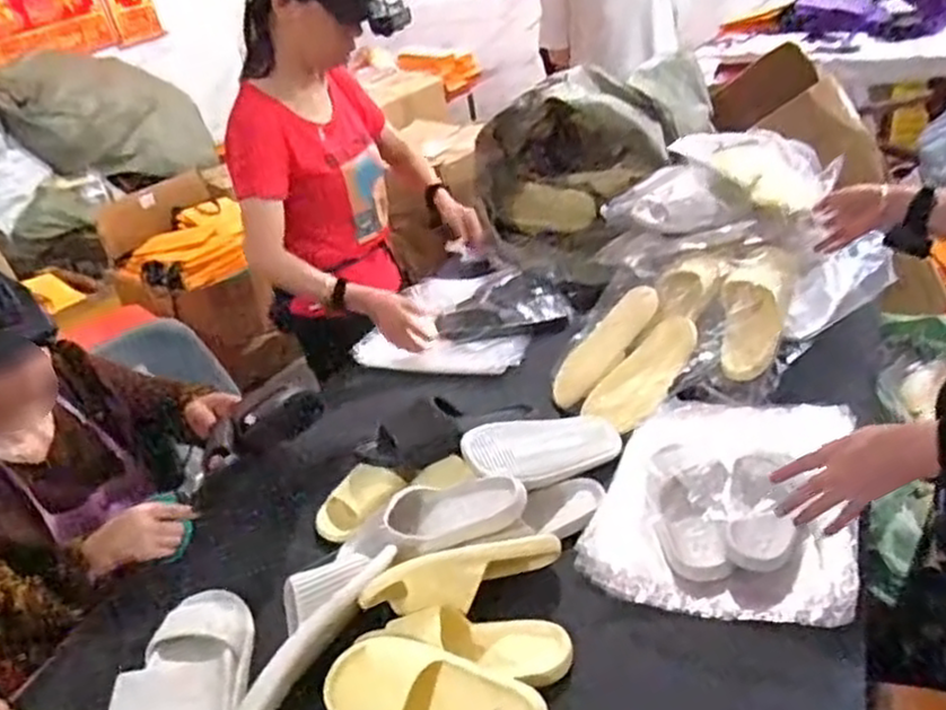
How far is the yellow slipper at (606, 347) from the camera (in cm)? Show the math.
Opposite edges: (656, 290), (553, 401)
True span parallel to the image plane ≈ 26.1 cm
Apparent span = √((656 − 553)² + (401 − 290)²) = 151 px
Focal length ≈ 780 px
Distance from the camera = focal length × true span / apparent span = 780 × 26.1 / 151 = 134.8 cm
